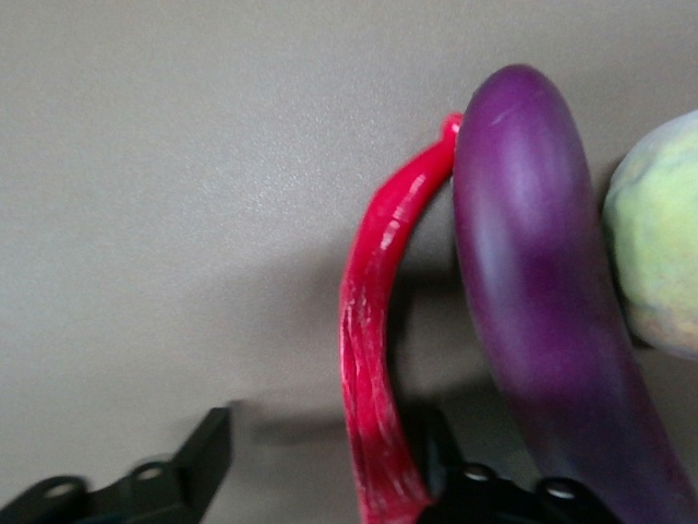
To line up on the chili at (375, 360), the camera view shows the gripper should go up.
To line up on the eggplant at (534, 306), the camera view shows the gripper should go up.
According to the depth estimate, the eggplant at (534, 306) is four inches from the camera.
